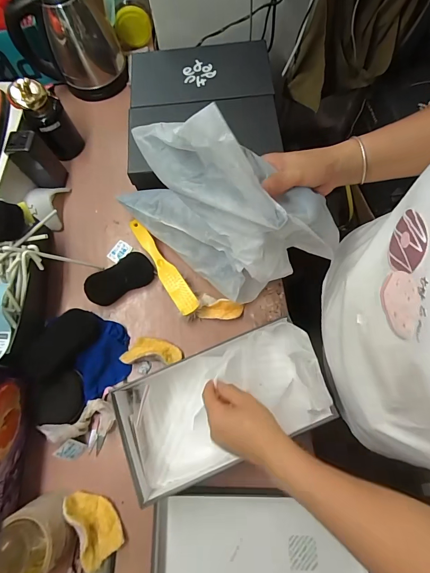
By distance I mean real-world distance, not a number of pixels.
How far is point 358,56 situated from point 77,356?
0.875 metres

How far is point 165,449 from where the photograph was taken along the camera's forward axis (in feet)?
1.786

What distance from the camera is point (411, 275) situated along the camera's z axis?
0.272 m

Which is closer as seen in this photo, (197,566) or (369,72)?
(197,566)

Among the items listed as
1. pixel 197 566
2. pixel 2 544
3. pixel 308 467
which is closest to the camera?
pixel 308 467

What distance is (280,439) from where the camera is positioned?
0.393 m

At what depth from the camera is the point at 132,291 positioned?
625 millimetres

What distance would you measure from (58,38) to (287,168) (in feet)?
2.103

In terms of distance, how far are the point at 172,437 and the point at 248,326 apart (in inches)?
8.63

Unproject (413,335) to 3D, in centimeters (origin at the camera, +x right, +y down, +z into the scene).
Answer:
(15.8, 3.6, 26.6)

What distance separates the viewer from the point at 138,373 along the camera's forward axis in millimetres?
590

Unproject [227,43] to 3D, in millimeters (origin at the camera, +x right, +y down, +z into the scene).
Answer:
(27, -535, 646)

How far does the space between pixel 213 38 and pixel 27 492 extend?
0.924 metres

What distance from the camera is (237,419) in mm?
411

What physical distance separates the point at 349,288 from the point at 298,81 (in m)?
0.616

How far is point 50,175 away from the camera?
632 mm

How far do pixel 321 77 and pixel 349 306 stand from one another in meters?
0.579

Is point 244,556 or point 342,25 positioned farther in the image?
point 342,25

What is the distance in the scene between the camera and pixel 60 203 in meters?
0.648

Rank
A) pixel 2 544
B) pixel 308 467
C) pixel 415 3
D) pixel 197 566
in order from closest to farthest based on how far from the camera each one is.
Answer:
pixel 308 467 → pixel 2 544 → pixel 197 566 → pixel 415 3

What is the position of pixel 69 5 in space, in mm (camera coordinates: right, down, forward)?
(-285, -554, 566)

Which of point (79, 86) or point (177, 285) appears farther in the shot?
point (79, 86)

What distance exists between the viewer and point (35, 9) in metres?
0.566
